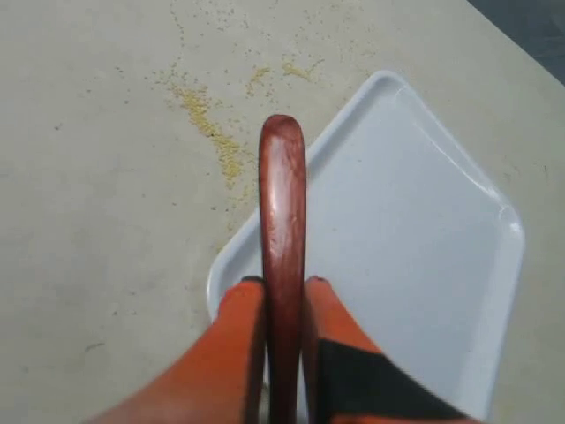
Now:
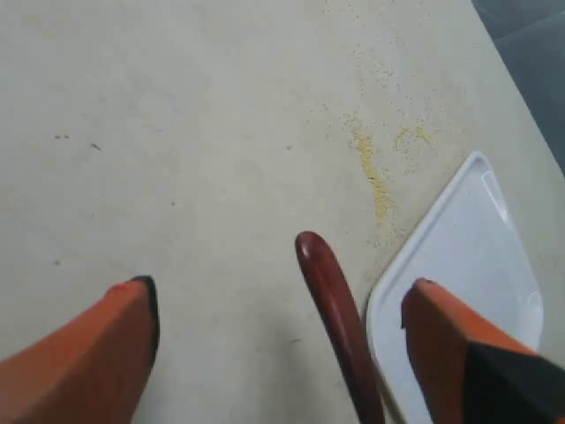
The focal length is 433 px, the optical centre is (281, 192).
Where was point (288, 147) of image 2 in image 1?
[57, 127]
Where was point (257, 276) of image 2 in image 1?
[15, 284]
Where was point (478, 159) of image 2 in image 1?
[383, 79]
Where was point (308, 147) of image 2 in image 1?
[94, 120]
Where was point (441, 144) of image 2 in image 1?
[329, 74]
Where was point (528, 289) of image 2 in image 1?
[496, 208]
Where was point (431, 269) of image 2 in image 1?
[325, 218]
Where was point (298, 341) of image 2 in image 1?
[99, 345]
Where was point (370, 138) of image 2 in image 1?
[203, 90]
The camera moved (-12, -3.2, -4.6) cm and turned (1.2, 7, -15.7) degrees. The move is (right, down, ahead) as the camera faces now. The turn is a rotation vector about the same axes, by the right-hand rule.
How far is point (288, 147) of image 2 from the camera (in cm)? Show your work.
Match in image 1: (57, 127)
Lens distortion: small
With the camera's turn undone = (57, 127) rotated by (-1.2, -7, 15.7) degrees = (14, 62)
Shift in x = 14 - 288 = -274 px
Pixels from centre = 14 - 281 = -267 px
Depth = (focal length × move right - pixels from centre × move ahead) / shift = (433 × (-12) - (-267) × (-4.6)) / (-274) = (-5196 - 1228.2) / (-274) = -6424.2 / (-274) = 23.4 cm
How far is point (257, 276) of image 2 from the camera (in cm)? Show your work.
Match in image 1: (15, 284)
Lens distortion: small
With the camera's turn undone = (15, 284) rotated by (-1.2, -7, 15.7) degrees = (-83, 212)
Shift in x = -83 - 257 = -340 px
Pixels from centre = -83 - 281 = -364 px
Depth = (focal length × move right - pixels from centre × move ahead) / shift = (433 × (-12) - (-364) × (-4.6)) / (-340) = (-5196 - 1674.4) / (-340) = -6870.4 / (-340) = 20.2 cm
